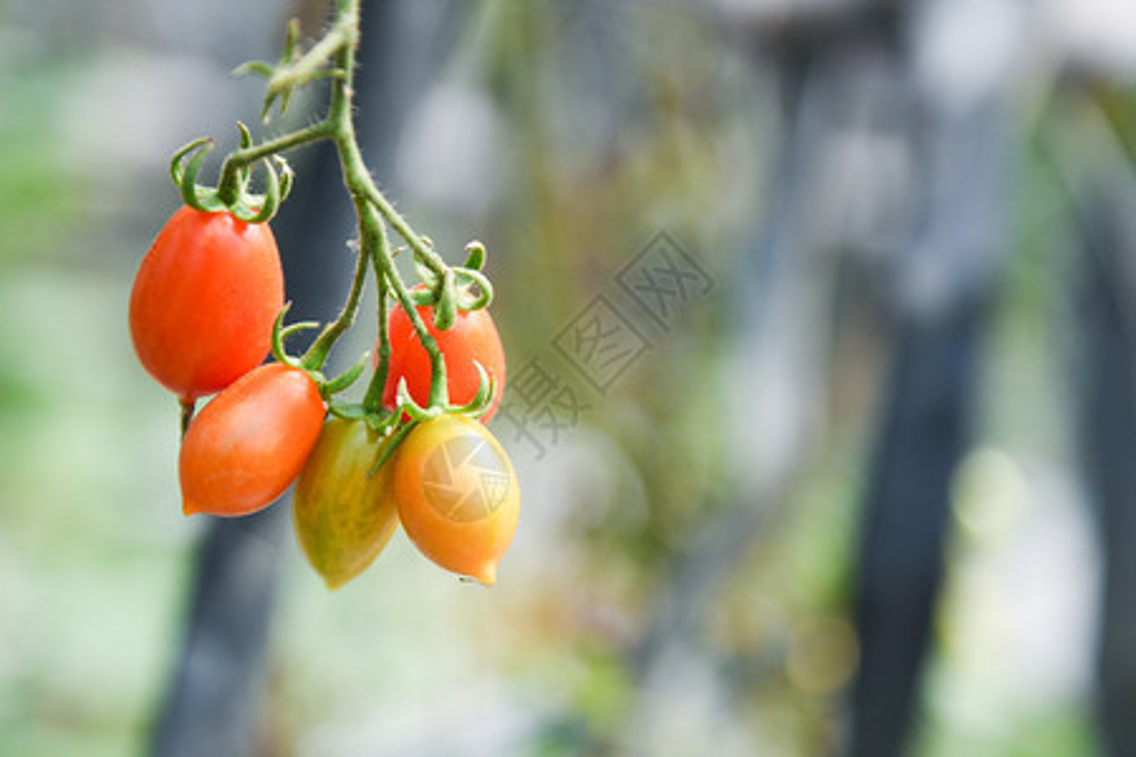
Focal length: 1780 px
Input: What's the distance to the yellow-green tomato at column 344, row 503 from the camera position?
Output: Its depth is about 0.354 m.
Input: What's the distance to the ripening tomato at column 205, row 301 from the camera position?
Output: Its depth is about 0.353 m.
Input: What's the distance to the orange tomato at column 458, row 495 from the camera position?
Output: Its depth is about 0.340 m.
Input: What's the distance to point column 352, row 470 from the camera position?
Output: Its depth is about 0.354 m.
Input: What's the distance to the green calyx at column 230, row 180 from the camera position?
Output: Its depth is about 0.353 m.
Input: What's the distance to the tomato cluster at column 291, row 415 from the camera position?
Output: Its depth is about 0.354 m.
